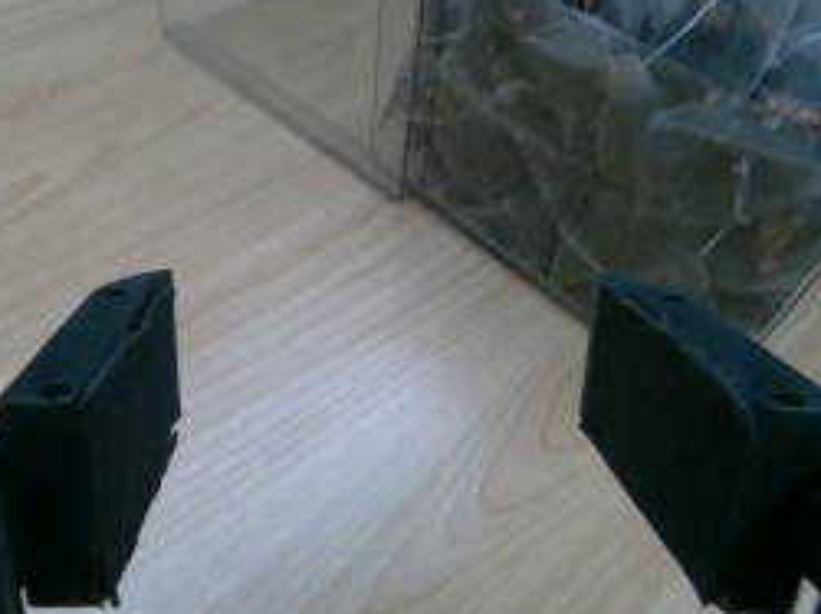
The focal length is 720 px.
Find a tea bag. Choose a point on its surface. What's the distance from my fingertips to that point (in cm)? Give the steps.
Where the fingertips would meet: pixel (372, 330), depth: about 11.4 cm
Tea bag: pixel (730, 169), depth: about 18.1 cm
Forward = object depth - fingertip depth = 18.1 - 11.4 = 6.7 cm
Right of the fingertips: about 9.7 cm
Down from the fingertips: about -3.7 cm
Straight-line distance = sqrt(forward^2 + right^2 + down^2) = sqrt(6.7^2 + 9.7^2 + (-3.7)^2) = 12.4 cm
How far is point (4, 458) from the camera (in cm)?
7.0
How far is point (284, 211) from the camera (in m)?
0.290
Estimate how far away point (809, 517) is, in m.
0.067
